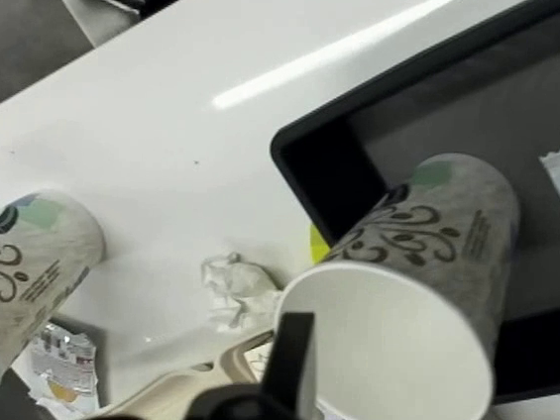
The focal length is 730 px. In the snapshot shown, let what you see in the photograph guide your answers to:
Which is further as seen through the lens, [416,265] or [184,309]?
[184,309]

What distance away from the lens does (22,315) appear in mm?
415

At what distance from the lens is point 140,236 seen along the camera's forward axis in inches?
18.56

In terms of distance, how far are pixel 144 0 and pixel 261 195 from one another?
13.5 cm

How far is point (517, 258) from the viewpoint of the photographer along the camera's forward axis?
355mm

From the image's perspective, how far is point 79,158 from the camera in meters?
0.458

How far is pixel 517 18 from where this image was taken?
256 millimetres

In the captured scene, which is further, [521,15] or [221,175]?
[221,175]

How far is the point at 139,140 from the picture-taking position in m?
0.429

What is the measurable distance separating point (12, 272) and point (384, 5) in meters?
0.246

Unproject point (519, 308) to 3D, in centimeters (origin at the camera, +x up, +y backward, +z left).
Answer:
(-5.2, -37.1, -12.7)

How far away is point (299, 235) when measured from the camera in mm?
415

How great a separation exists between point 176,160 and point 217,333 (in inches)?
4.87

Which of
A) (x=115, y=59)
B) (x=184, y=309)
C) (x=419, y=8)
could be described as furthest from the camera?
(x=184, y=309)

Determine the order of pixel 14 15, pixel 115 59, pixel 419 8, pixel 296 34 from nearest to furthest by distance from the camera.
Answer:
pixel 419 8 < pixel 296 34 < pixel 115 59 < pixel 14 15

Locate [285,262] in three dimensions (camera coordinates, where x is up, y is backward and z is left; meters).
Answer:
(-0.031, -0.429, -0.004)

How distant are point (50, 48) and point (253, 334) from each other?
1323 millimetres

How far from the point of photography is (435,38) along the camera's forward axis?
32.5 cm

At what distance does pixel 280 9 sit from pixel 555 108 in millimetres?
135

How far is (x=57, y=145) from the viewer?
46.0 cm

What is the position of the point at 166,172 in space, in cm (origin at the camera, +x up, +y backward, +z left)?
(2.1, -43.4, 6.4)

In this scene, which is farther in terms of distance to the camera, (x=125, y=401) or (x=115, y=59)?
(x=125, y=401)

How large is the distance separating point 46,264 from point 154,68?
5.20 inches
